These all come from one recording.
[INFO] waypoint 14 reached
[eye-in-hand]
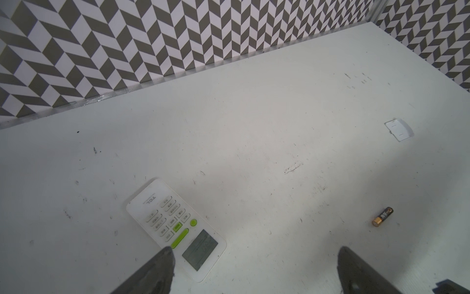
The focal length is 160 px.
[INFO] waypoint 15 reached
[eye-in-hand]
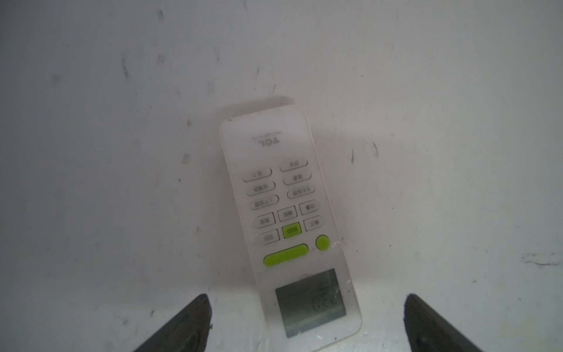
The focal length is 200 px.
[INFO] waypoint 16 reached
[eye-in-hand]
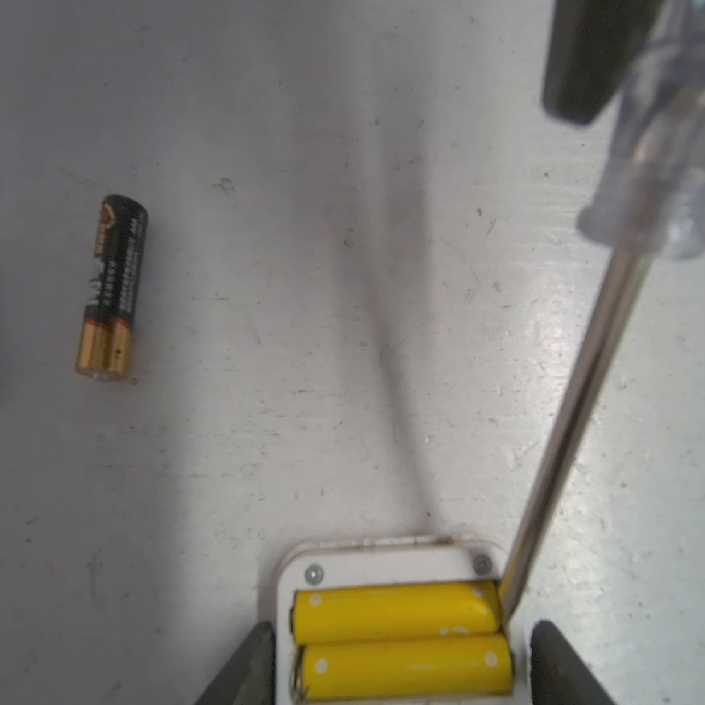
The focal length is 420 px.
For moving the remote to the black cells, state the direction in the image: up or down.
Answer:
up
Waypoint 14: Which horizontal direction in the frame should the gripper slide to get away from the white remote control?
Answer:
right
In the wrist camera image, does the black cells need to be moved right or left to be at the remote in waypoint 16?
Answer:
right
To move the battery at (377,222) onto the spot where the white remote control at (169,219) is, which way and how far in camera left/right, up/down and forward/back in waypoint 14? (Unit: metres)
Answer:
0.310 left, 0.013 up, 0.035 back
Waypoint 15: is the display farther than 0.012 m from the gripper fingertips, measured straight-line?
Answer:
yes
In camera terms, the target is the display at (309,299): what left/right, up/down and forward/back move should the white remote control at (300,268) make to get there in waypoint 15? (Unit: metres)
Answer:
0.006 right, 0.017 down, 0.002 back
